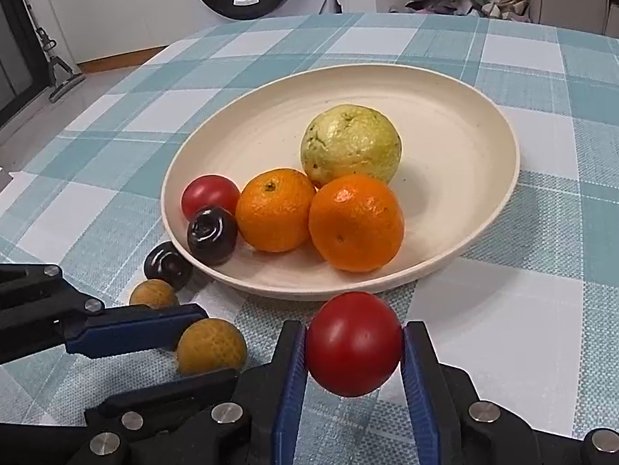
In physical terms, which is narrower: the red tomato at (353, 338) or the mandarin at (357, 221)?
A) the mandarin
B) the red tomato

B

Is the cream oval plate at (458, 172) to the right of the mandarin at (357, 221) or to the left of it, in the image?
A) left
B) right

B

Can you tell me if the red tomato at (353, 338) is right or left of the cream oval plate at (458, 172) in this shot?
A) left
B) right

A

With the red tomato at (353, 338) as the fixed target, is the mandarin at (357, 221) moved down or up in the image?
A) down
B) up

A

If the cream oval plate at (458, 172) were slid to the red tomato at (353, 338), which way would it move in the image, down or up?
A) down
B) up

A

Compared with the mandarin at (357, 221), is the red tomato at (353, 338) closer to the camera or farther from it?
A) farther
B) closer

B

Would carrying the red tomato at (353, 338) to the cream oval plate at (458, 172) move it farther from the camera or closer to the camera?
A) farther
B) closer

A

